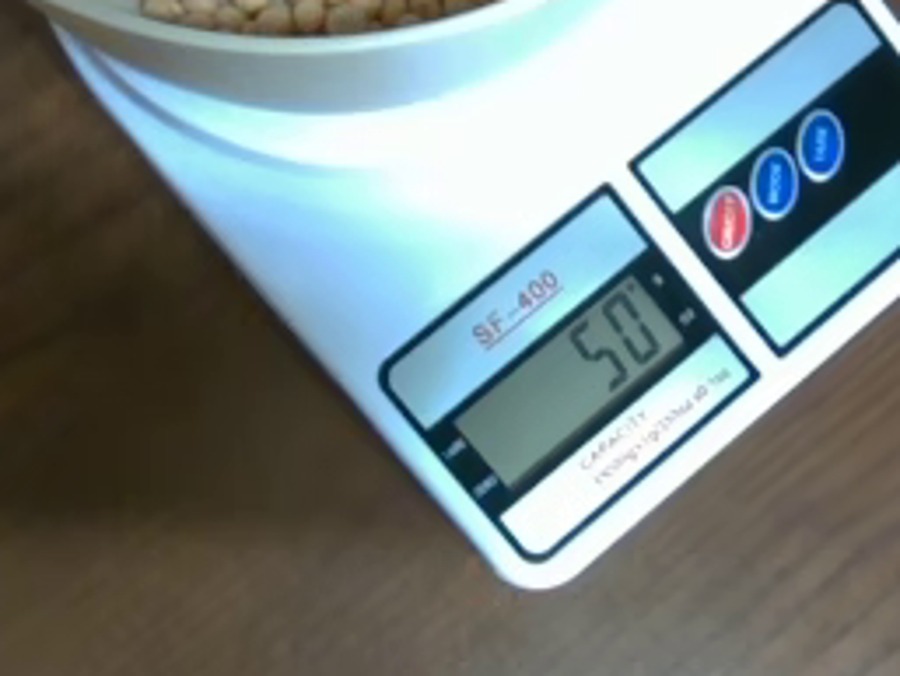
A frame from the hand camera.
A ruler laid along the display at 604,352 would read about 5.1 centimetres.
